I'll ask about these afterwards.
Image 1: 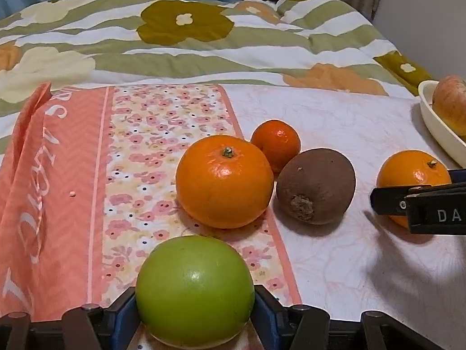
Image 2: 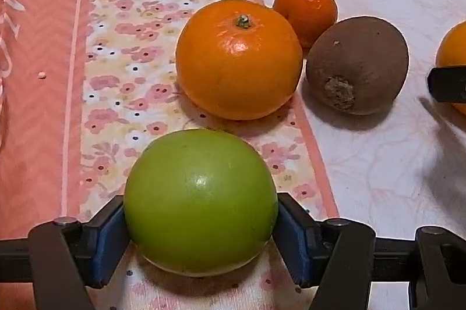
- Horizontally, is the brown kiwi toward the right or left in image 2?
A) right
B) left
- A) right
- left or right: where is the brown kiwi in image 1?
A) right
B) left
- A) right
